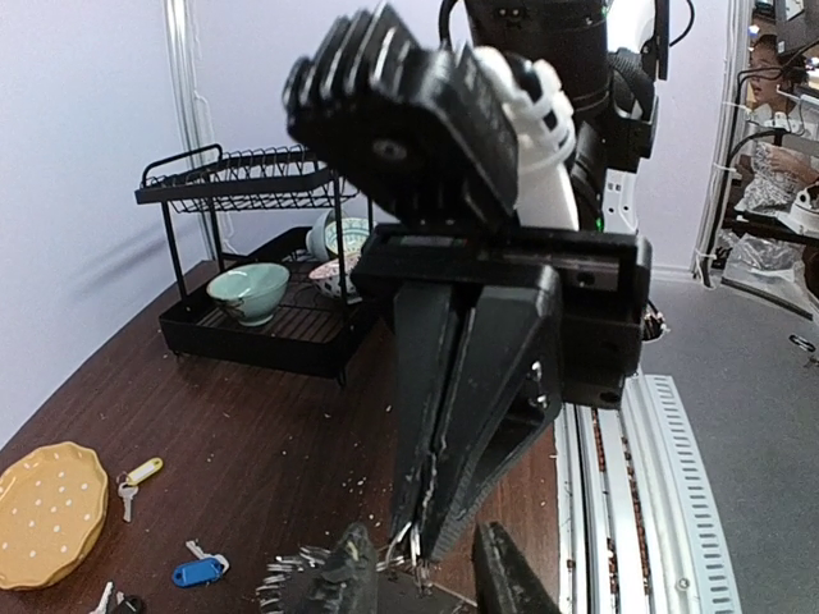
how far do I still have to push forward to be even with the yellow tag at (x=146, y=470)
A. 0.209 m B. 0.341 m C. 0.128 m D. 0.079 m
A. 0.209 m

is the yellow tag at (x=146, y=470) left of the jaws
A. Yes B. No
A. Yes

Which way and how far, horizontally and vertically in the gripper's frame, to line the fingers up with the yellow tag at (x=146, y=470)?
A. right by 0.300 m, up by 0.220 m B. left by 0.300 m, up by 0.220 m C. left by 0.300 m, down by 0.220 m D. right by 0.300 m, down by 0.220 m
C. left by 0.300 m, down by 0.220 m

